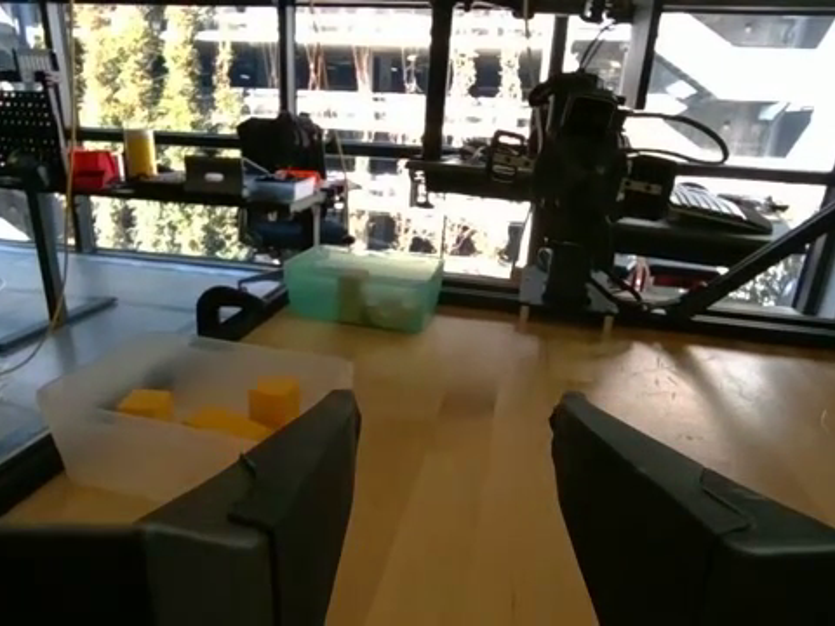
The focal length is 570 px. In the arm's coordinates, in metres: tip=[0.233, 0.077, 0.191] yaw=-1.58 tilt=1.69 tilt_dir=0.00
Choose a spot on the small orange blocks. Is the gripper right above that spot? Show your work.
Small orange blocks: pixel (275, 400)
Spot straight below the gripper: below the image
Gap right in the image ≈ -0.101 m
Gap up in the image ≈ 0.301 m
Image right, in the arm's axes = (cos(yaw), sin(yaw)) = (cos(-1.58), sin(-1.58)) = (-0.009, -1.000)
Image up, in the arm's axes = (-sin(yaw), cos(yaw)) = (1.000, -0.009)
Move = gap right × image right + gap up × image up = -0.101 × (-0.009, -1.000) + 0.301 × (1.000, -0.009) = (0.302, 0.098) m
Target = tip + move = (0.233, 0.077) + (0.302, 0.098) = (0.535, 0.175) m
Length of the move = √(0.302² + 0.098²) = 0.318 m
Lined up (within 0.02 m)? 0.318 ≥ 0.02, so no
